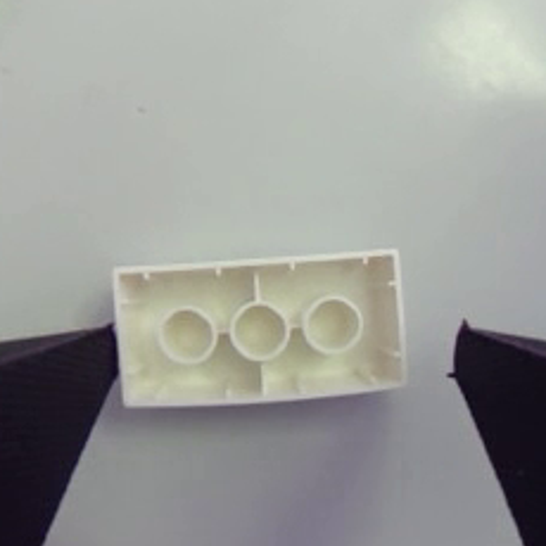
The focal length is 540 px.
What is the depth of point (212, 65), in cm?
14.6
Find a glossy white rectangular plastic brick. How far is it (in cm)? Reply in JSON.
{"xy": [276, 328], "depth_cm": 11.4}
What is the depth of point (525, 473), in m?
0.075
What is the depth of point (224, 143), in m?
0.142
